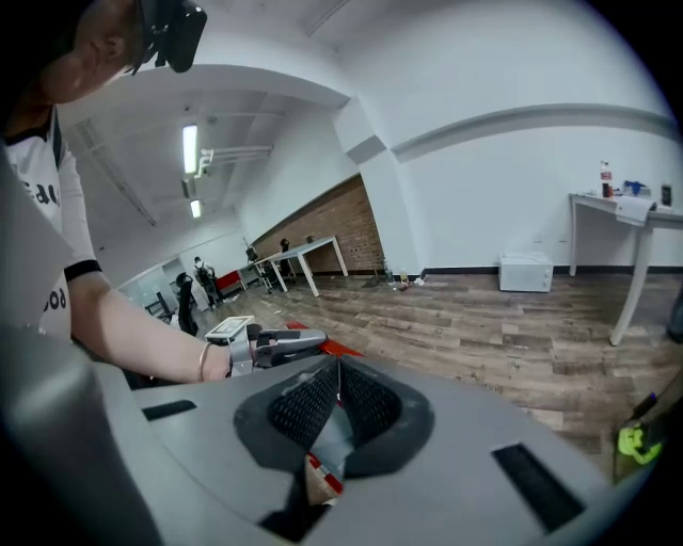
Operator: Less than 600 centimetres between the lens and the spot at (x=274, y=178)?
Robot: yes
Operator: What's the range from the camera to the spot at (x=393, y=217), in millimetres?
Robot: 1660 millimetres
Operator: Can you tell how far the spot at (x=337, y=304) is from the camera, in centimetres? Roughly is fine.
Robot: 193 centimetres
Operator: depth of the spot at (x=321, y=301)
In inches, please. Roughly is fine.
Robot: 85 inches
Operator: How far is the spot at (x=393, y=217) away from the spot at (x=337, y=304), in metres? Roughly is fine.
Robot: 1.20 metres
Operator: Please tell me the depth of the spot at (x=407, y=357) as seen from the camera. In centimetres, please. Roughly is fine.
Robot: 92 centimetres
